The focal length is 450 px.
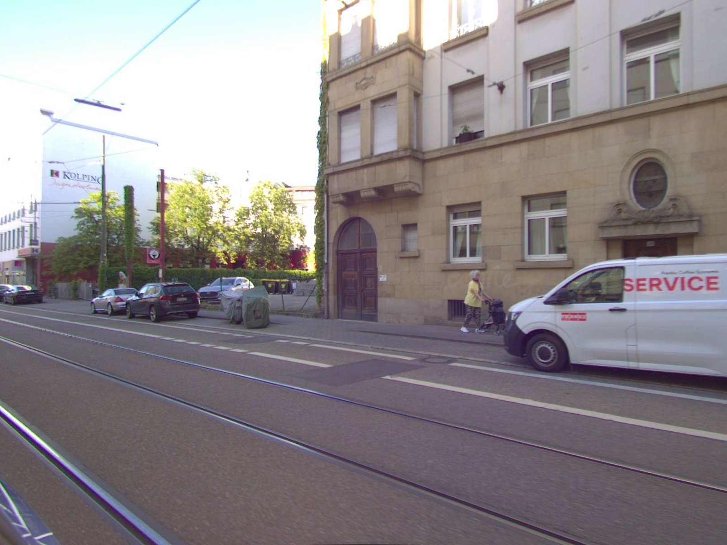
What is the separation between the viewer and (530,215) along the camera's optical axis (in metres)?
12.4

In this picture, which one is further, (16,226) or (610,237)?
(16,226)

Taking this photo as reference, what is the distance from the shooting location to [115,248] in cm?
4901

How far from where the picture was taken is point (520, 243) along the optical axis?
12.3 metres

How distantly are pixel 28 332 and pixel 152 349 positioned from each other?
7.46 meters

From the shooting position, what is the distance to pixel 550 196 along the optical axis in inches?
489

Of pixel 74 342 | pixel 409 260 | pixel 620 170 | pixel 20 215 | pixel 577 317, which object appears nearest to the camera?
pixel 577 317

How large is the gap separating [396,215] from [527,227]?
434 cm

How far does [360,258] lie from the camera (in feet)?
54.1

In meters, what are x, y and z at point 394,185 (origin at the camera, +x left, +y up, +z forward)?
(-0.97, 2.67, 14.25)

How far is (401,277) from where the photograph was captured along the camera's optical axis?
14945 millimetres

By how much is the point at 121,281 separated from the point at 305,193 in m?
43.6

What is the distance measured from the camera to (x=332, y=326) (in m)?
14.8

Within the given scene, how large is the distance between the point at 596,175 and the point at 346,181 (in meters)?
7.79

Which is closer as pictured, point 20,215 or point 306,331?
point 306,331

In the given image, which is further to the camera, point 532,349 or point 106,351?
point 106,351

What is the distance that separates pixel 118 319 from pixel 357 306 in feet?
39.9

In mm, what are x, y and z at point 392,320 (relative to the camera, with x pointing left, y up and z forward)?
(-972, -1577, 15211)

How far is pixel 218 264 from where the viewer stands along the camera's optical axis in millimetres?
58322

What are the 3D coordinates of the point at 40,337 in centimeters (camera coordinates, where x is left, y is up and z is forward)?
(933, -182, 1316)

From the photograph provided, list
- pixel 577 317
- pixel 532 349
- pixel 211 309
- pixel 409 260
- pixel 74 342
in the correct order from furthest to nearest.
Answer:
pixel 211 309 → pixel 409 260 → pixel 74 342 → pixel 532 349 → pixel 577 317

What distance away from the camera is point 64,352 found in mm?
10106

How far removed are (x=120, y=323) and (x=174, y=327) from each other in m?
3.18
